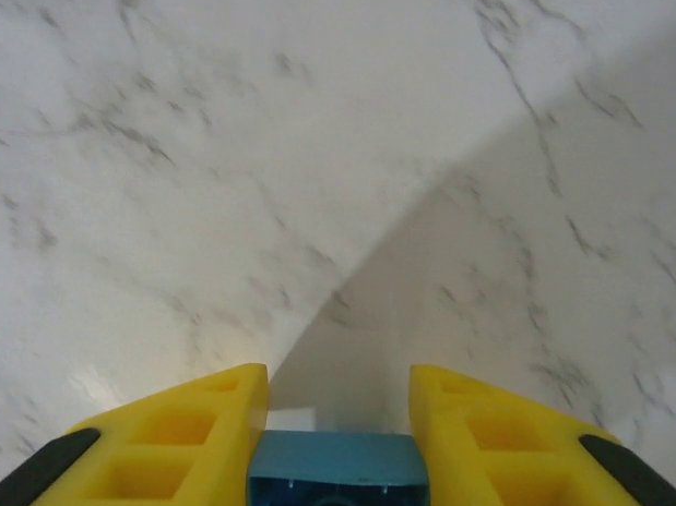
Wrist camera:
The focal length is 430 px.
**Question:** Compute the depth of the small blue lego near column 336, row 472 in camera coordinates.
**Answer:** 0.073 m.

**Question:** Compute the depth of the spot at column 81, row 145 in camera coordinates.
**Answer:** 0.091 m.

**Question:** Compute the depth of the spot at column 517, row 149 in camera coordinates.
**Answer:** 0.098 m.

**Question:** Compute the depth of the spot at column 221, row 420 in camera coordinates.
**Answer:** 0.067 m.

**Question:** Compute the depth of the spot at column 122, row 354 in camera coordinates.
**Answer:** 0.092 m.

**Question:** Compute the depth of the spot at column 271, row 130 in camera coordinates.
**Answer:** 0.094 m.

